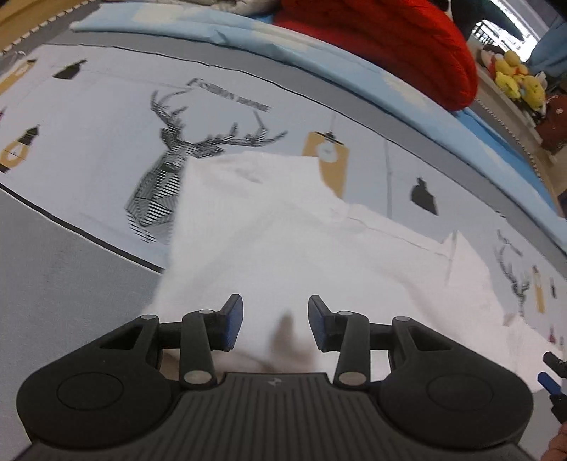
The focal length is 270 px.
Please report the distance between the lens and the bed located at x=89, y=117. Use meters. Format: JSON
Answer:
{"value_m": 0.243}
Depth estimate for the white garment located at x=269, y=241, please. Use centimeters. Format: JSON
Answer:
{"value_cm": 24.3}
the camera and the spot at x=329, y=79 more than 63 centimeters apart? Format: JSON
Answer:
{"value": false}
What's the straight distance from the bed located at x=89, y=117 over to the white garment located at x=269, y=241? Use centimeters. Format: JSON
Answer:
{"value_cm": 27.9}
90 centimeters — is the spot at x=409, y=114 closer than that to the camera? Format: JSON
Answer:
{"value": true}
